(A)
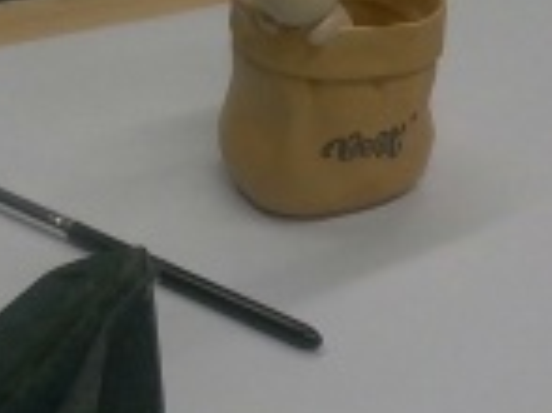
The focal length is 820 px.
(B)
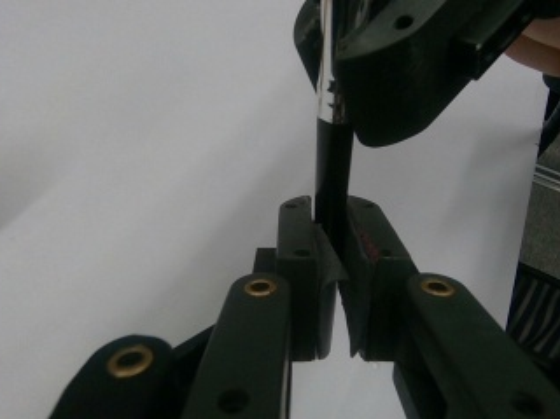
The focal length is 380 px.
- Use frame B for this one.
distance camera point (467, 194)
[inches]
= 9.7
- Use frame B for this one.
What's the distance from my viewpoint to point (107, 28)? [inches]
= 12.9
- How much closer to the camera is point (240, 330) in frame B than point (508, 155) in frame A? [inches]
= 11.7
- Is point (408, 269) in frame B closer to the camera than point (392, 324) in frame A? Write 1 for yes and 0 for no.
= 1
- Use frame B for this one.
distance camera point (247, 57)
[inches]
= 12.4
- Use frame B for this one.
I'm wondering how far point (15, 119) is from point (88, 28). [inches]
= 4.6
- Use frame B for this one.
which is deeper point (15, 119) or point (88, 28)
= point (88, 28)
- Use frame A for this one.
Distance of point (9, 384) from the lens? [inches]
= 2.8
